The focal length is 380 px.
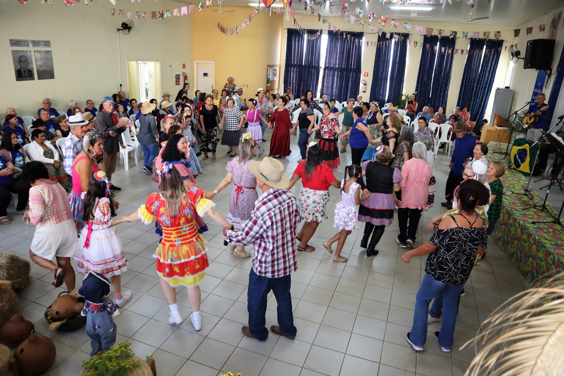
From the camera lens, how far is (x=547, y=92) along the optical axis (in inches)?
382

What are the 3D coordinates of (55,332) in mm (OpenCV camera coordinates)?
(-2028, 1295, 3377)

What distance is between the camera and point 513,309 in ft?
2.63

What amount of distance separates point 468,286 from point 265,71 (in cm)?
1263

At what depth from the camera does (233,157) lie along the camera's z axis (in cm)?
920

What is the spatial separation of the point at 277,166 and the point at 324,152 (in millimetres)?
4997

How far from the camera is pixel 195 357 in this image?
318cm

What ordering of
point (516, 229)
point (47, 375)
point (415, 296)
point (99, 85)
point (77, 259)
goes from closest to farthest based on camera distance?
point (47, 375), point (77, 259), point (415, 296), point (516, 229), point (99, 85)

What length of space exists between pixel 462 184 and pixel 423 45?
46.4 feet

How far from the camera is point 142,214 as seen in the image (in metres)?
3.05

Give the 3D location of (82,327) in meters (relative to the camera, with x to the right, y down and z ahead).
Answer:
(-1.83, 1.28, 3.47)

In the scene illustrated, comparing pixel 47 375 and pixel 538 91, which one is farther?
pixel 538 91

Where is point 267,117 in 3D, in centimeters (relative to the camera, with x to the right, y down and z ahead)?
(-49, -243, 1305)

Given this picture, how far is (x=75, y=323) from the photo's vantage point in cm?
338

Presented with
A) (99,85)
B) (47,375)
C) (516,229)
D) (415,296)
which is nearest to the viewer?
(47,375)

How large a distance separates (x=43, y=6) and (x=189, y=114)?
4137 mm

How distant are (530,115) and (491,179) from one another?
18.6ft

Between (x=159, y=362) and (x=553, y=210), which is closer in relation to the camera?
(x=159, y=362)

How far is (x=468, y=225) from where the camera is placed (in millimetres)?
2990

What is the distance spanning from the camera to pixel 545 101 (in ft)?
32.0

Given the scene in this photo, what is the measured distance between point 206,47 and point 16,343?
41.4 ft

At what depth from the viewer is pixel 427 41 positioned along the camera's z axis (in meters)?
15.3

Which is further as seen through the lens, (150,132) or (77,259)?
(150,132)
